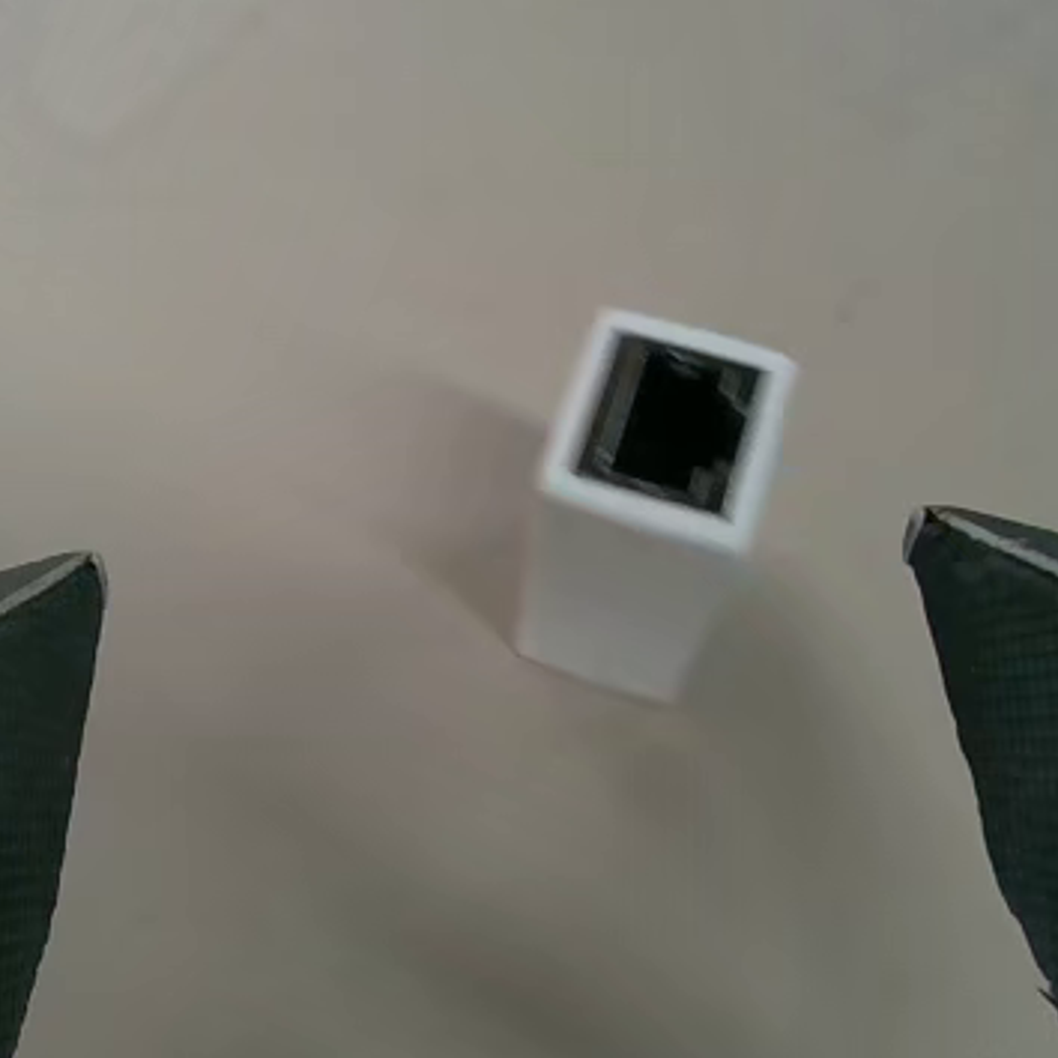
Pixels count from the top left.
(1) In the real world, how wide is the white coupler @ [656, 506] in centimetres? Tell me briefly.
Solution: About 2.0 cm across.
